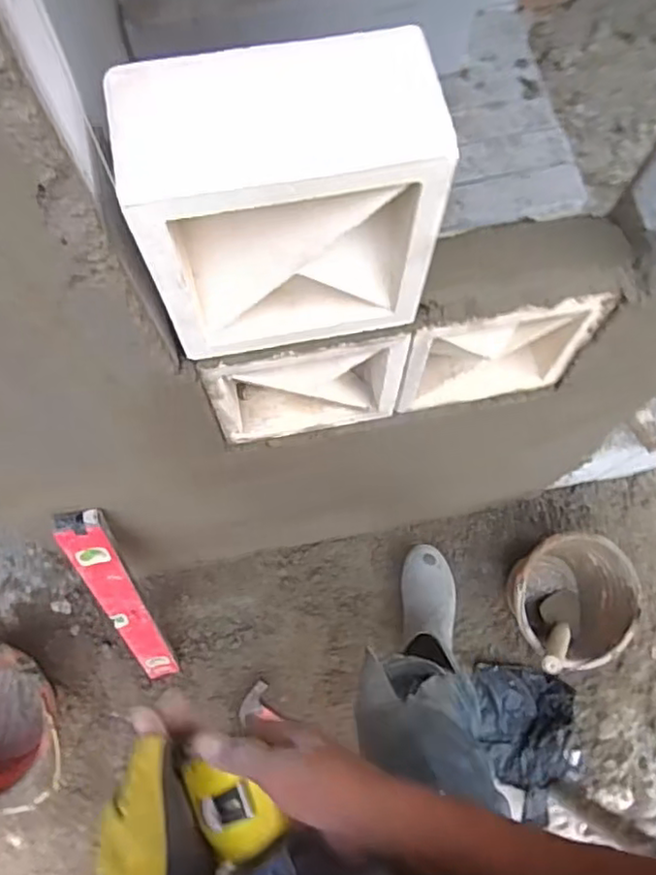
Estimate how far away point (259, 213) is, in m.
0.42
